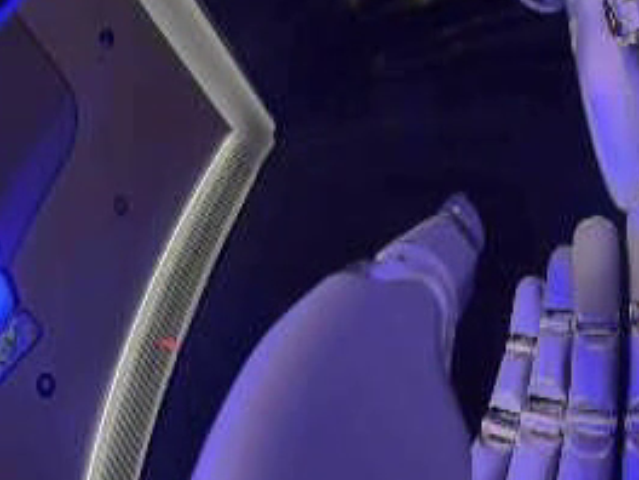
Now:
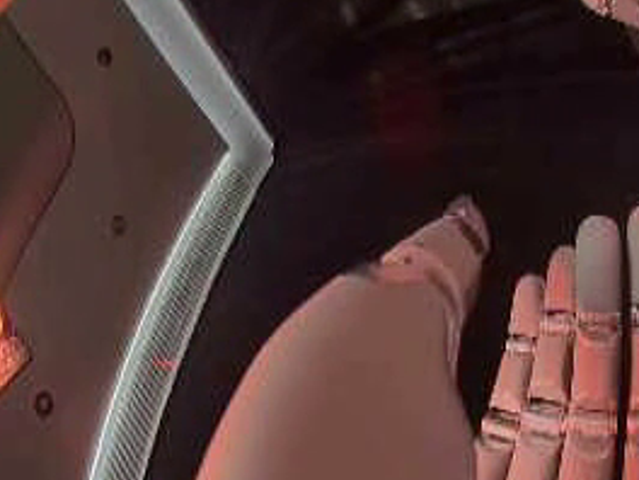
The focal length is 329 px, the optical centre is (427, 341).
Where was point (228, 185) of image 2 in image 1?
[231, 165]
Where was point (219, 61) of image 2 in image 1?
[221, 42]
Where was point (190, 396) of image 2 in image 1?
[190, 375]
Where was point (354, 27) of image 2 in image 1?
[358, 11]
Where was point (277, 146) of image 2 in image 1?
[278, 127]
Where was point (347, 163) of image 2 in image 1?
[349, 146]
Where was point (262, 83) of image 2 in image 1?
[265, 64]
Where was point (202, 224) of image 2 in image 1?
[203, 204]
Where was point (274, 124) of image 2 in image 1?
[276, 106]
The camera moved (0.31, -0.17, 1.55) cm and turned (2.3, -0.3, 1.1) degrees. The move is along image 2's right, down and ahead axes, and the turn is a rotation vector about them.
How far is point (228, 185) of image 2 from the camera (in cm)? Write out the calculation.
Same point in image 1: (231, 165)
Lens distortion: too large to triangulate
Depth ≈ 126.7 cm
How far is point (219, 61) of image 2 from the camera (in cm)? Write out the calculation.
Same point in image 1: (221, 42)
Lens distortion: too large to triangulate
Depth ≈ 108.9 cm
